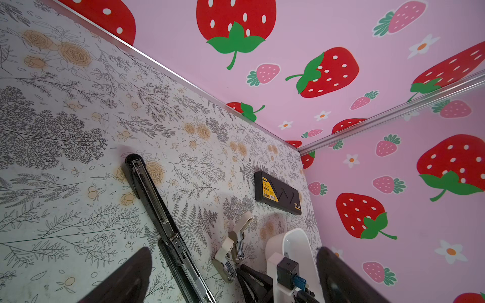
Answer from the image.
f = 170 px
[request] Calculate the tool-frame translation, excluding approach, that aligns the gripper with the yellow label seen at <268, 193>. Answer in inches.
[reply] 4.2 right, 9.1 down
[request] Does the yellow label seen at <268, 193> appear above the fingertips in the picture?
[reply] yes
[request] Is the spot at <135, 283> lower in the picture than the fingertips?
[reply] yes
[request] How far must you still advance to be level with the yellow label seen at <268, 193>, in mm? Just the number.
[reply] 357
